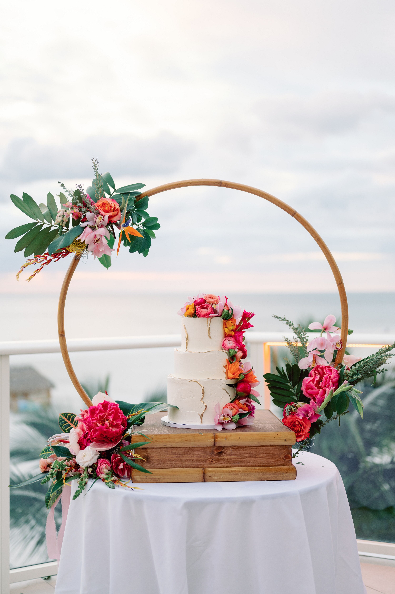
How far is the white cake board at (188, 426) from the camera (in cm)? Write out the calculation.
Endpoints: (161, 419), (215, 428)
Physical size ≈ 17.0 cm
Size in the image = √((215 − 161)² + (428 − 419)²) = 55 px
Focal length ≈ 490 px
Depth = focal length × physical size / size in the image = 490 × 17.0 / 55 = 151.5 cm
